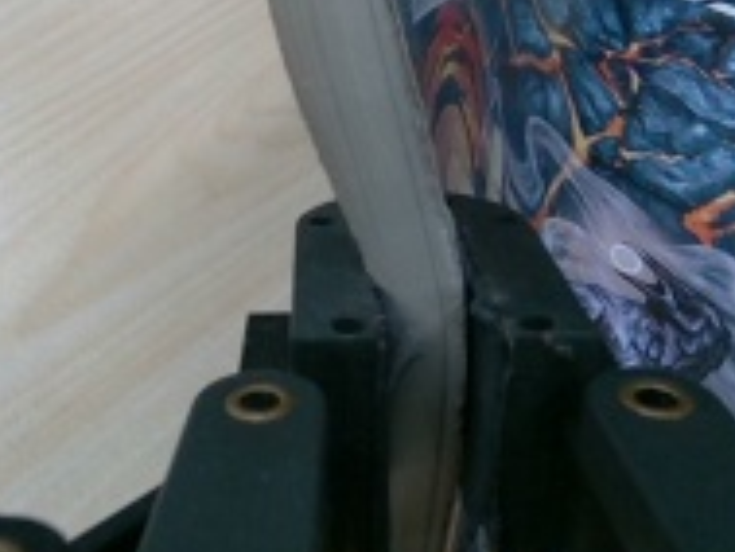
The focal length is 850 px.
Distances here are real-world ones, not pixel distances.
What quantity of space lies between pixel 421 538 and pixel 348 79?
0.049 m

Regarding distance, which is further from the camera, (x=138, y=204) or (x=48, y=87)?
(x=48, y=87)

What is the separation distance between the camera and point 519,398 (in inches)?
3.05

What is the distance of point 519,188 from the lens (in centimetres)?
19.4

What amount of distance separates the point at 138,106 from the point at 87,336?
0.079m

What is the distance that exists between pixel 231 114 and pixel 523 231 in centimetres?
15.4

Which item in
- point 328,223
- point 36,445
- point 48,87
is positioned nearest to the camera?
point 328,223

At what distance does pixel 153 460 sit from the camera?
17.2 centimetres

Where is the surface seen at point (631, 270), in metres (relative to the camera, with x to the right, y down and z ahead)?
(0.057, -0.002, 0.187)

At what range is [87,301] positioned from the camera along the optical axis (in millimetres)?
197

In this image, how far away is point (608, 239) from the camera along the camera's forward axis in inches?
7.56

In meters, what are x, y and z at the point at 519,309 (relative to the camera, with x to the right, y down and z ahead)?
(0.014, 0.003, 0.081)

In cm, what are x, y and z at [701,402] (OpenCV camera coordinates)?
(2.7, 1.0, 7.1)

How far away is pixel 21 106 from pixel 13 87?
0.011 metres

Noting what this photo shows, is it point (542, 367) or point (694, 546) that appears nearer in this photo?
point (694, 546)

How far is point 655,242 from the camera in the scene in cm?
19.1

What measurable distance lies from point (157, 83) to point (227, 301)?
0.086 meters

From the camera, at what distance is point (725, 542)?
0.056 m

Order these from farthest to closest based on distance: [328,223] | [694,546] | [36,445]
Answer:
[36,445] > [328,223] > [694,546]

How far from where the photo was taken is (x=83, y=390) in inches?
7.16

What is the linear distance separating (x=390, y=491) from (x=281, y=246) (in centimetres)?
11.9

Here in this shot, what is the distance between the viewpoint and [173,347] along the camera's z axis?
18.8 centimetres

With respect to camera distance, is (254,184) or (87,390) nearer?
(87,390)
